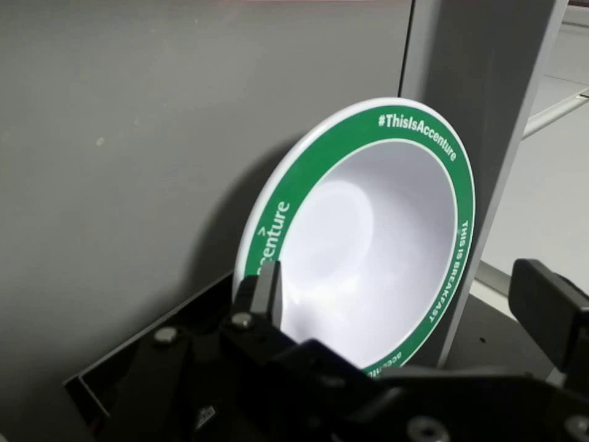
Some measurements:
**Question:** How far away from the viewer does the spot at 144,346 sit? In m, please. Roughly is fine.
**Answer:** around 0.10 m

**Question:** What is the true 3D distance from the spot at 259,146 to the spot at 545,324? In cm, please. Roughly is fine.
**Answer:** around 14 cm

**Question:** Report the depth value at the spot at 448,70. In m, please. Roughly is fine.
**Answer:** around 0.24 m

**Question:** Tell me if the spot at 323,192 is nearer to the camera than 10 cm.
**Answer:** no

